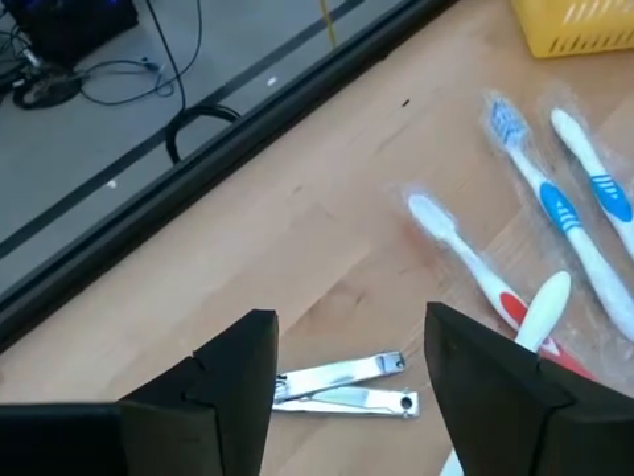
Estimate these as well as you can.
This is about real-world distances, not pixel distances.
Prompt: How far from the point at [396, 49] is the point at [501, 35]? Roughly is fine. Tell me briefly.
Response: 3 inches or so.

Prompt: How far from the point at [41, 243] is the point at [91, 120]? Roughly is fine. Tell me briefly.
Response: 23 inches or so.

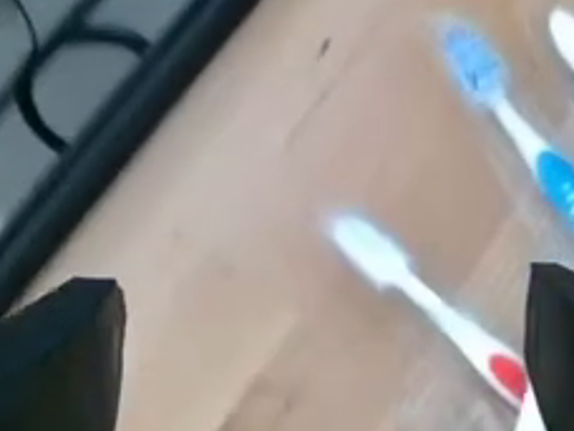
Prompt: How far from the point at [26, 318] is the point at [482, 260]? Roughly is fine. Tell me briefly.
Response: 9 inches or so.

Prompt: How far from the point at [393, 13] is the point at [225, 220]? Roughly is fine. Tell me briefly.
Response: 5 inches or so.

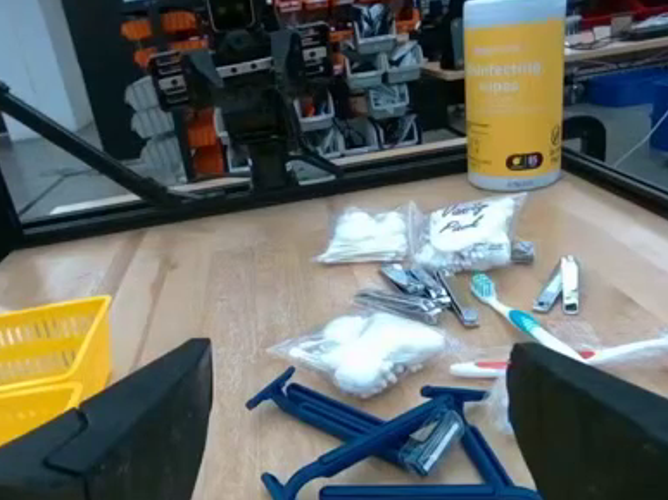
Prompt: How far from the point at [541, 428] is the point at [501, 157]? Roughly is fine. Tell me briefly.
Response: 24 inches or so.

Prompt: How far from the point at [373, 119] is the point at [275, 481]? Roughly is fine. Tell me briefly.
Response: 92 inches or so.

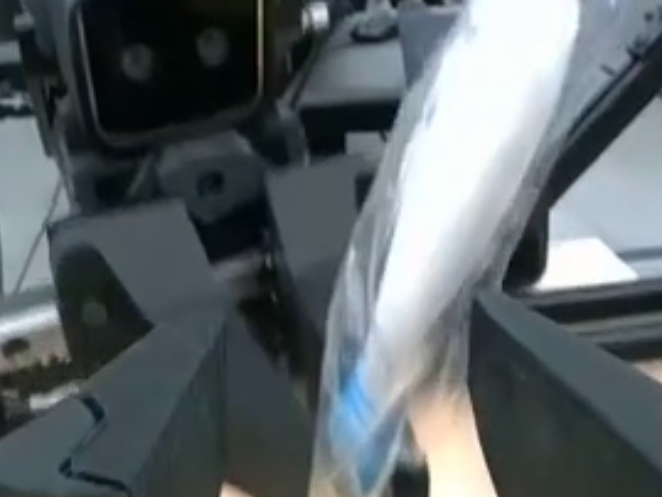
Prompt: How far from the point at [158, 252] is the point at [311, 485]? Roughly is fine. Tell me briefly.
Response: 2 inches or so.

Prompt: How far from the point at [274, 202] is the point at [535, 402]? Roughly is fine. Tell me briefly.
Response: 4 inches or so.

